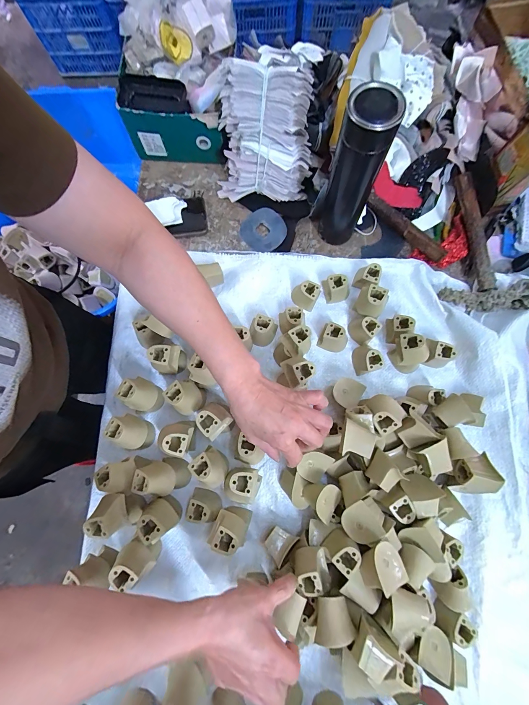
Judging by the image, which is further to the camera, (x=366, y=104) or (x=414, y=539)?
(x=414, y=539)

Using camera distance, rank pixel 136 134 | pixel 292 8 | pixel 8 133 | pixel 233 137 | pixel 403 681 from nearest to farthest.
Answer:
1. pixel 8 133
2. pixel 403 681
3. pixel 233 137
4. pixel 136 134
5. pixel 292 8

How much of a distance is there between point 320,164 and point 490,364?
17.55 inches

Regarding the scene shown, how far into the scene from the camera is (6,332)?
0.23 meters

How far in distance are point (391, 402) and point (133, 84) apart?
649 mm

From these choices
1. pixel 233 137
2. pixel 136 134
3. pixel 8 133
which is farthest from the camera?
pixel 136 134

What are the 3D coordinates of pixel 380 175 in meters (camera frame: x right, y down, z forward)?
(0.206, -0.315, 0.508)

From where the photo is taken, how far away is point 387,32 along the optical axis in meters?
0.42

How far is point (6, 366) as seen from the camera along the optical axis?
239 mm

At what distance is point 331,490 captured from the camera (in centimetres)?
38.3

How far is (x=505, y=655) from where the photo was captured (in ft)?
1.20

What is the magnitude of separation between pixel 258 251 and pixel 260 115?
194 mm

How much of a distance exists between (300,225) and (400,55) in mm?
269

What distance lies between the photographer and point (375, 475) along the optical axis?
375 millimetres

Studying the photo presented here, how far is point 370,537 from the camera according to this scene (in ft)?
1.15

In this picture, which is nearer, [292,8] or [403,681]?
[403,681]

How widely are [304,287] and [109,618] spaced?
0.44m

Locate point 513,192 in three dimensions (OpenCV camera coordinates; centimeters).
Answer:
(41.1, -26.5, 47.1)

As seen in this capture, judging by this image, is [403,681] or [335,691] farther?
[335,691]

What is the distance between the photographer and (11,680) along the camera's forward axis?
0.18m

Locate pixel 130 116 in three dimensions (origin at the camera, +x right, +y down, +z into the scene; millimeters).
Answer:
(-226, -398, 482)

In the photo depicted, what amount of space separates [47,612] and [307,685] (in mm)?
364

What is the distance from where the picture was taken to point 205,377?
0.42 metres
